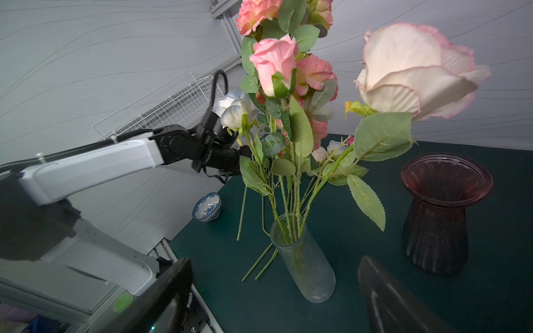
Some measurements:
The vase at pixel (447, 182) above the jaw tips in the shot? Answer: Yes.
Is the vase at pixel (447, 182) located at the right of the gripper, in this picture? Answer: yes
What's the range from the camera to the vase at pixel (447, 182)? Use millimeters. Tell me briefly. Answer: Somewhere near 300 mm.
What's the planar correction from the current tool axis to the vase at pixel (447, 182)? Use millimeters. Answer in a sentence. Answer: Move the gripper 280 mm to the right and 72 mm down.
